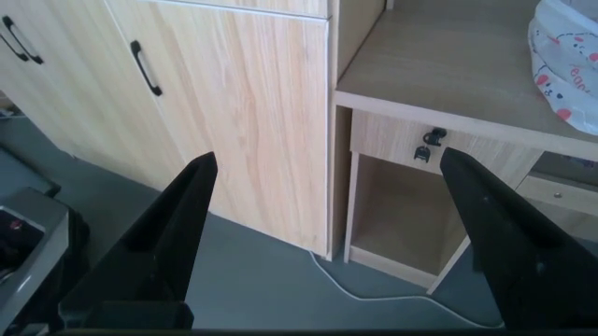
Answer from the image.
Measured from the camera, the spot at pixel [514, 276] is 8.8 cm away.
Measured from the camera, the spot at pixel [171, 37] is 55.0 cm away.
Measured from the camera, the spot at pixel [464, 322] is 90.5 cm away.
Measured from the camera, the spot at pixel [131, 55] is 62.7 cm away.
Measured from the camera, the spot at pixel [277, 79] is 52.7 cm away.
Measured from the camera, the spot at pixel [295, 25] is 44.5 cm away.
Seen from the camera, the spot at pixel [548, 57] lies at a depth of 45.2 cm.
